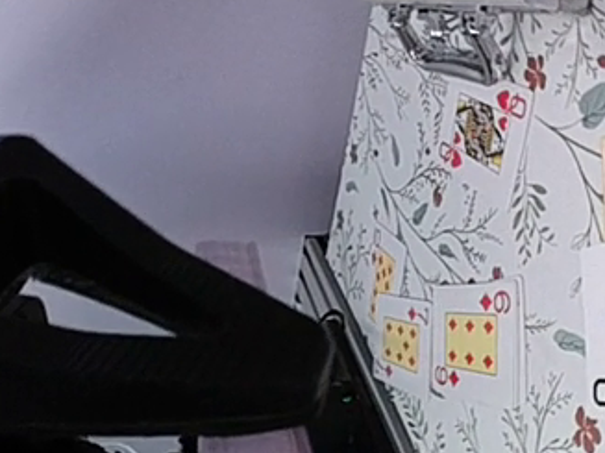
deeper of the surface at (487, 93) and the surface at (587, 137) - the surface at (487, 93)
lens-to-surface at (387, 80) distance - 0.455 metres
range to the surface at (528, 433) - 0.277 metres
the surface at (267, 61) depth estimate - 0.562 metres
the surface at (511, 163) range from camera - 0.304 metres
Euclidean the surface at (528, 433)–the surface at (487, 93) - 0.175 metres
viewer distance to the surface at (17, 76) - 0.511 metres
distance from the surface at (17, 76) to the surface at (587, 137) - 0.465 metres
